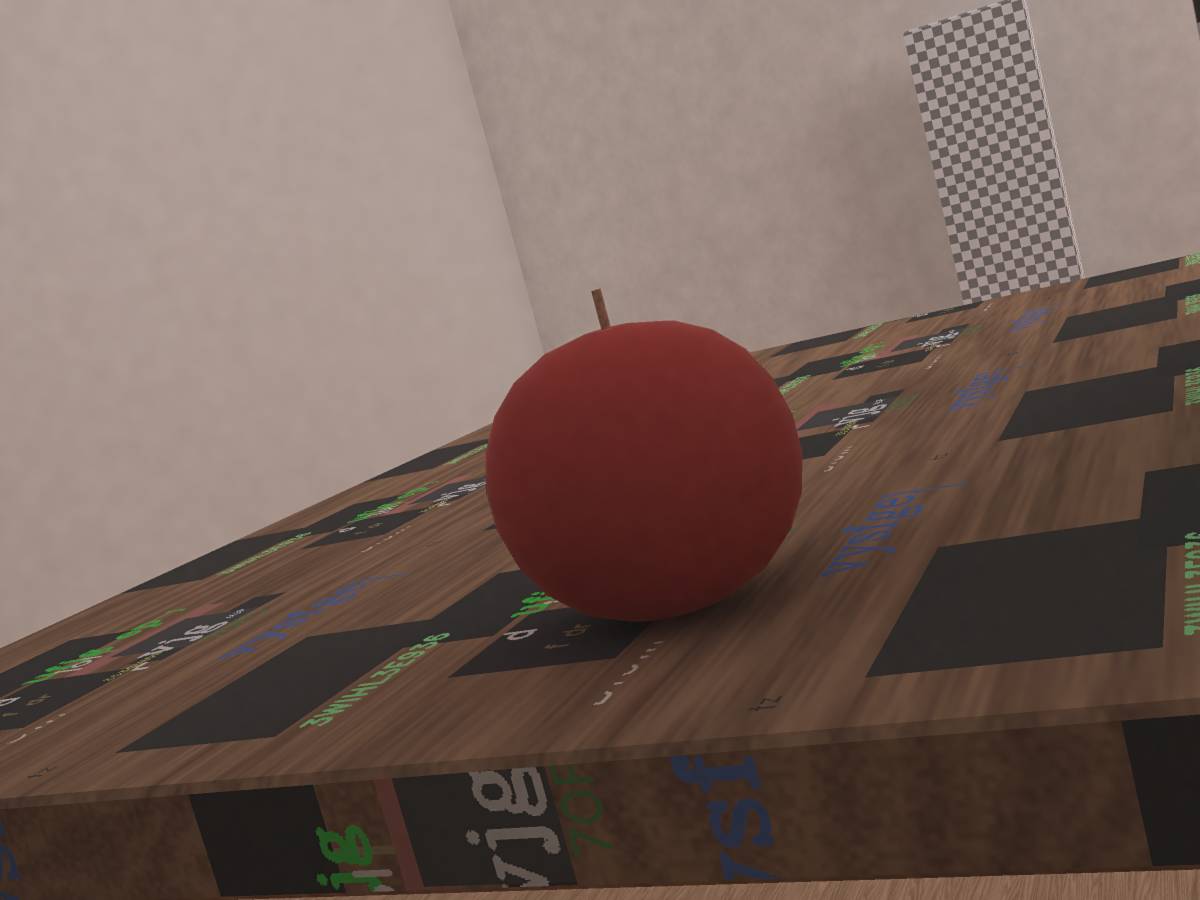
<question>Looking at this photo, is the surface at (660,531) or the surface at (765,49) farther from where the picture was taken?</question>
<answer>the surface at (765,49)</answer>
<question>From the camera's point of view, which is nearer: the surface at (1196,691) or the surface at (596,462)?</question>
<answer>the surface at (1196,691)</answer>
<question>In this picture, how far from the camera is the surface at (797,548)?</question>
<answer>approximately 37.1 cm</answer>
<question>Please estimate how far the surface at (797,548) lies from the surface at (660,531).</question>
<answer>approximately 8.2 cm</answer>
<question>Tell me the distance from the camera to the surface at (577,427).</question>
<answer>approximately 30.4 cm</answer>
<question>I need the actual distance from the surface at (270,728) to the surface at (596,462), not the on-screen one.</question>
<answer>approximately 11.1 cm</answer>
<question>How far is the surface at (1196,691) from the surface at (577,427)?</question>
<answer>approximately 14.3 cm</answer>
